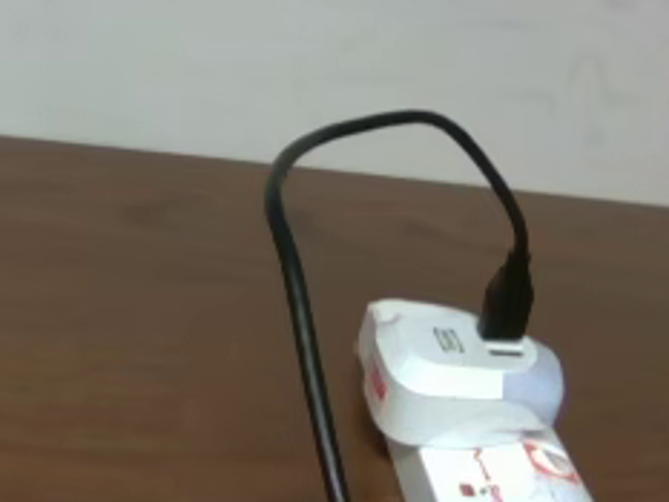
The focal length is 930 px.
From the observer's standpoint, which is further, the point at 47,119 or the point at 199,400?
the point at 47,119

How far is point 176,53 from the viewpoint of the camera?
59.4 cm

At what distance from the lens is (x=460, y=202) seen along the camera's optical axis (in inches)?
25.66

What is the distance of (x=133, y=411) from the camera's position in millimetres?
369

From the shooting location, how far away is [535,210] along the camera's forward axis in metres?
0.670

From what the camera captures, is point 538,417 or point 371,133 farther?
point 371,133

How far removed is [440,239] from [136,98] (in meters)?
0.214

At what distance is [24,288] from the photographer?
0.432 m

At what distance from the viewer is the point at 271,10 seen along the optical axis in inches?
23.31

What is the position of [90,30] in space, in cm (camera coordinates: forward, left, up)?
(57.7, 15.4, 13.9)

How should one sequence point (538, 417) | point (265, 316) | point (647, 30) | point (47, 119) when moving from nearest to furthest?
point (538, 417) → point (265, 316) → point (47, 119) → point (647, 30)

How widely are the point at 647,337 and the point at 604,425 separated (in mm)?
104

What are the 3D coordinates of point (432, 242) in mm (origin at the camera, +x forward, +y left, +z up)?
(587, -56, 5)

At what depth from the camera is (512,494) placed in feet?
1.131

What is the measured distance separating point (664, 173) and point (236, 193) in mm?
313

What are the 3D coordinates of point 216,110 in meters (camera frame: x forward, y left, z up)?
(0.616, 0.079, 0.093)

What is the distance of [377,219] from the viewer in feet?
1.981

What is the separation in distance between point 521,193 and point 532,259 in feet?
0.311

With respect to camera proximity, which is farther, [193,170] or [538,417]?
[193,170]

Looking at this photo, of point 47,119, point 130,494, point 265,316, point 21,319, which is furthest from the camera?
point 47,119

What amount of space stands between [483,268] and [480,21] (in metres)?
0.163

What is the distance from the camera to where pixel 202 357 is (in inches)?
16.17

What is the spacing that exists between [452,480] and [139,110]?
359mm
